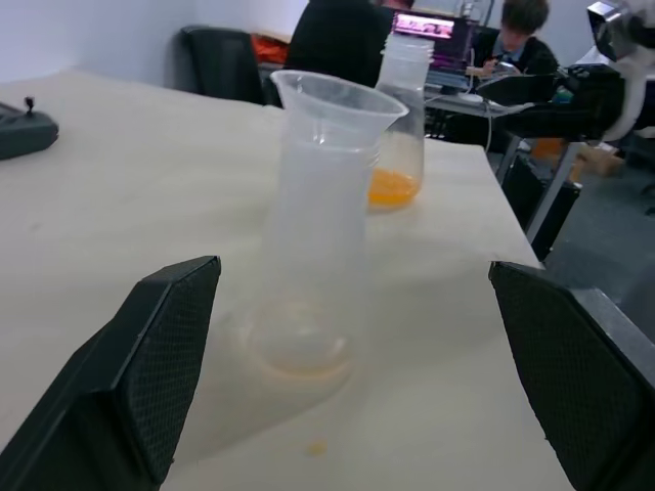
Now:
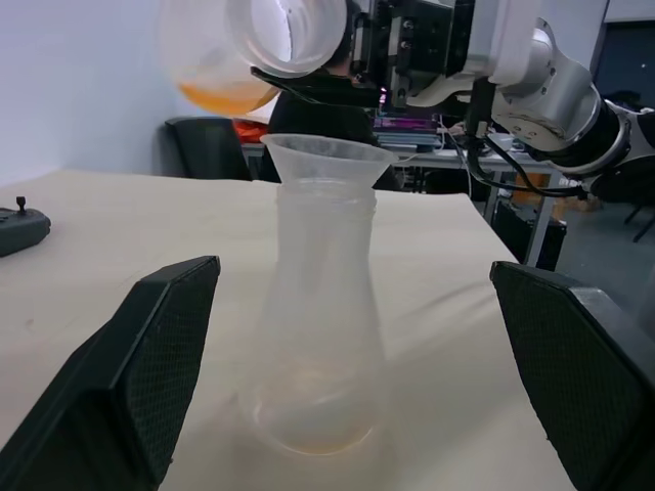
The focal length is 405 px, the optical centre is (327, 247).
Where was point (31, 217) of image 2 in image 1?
[38, 121]
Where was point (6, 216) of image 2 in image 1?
[14, 117]
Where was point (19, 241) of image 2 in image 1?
[27, 143]
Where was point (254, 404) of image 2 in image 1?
[244, 327]
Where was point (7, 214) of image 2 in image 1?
[15, 115]
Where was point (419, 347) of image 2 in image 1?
[408, 292]
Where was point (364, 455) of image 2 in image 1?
[341, 384]
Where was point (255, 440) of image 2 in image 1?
[242, 359]
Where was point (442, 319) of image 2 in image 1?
[435, 269]
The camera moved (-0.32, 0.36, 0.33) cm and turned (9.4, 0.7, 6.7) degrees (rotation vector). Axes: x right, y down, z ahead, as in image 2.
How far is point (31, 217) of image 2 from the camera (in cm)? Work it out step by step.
In image 1: (38, 121)
Lens distortion: small
Without the rotation = (38, 121) rotated by (-9.4, -0.7, -6.7) degrees = (31, 224)
Shift in y = 224 - 217 = 7 px, too small to triangulate
Estimated depth ≈ 46.9 cm
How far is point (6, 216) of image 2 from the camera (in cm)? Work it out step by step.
In image 1: (14, 117)
Lens distortion: small
Without the rotation = (14, 117) rotated by (-9.4, -0.7, -6.7) degrees = (7, 222)
Shift in y = 222 - 216 = 6 px, too small to triangulate
Estimated depth ≈ 45.5 cm
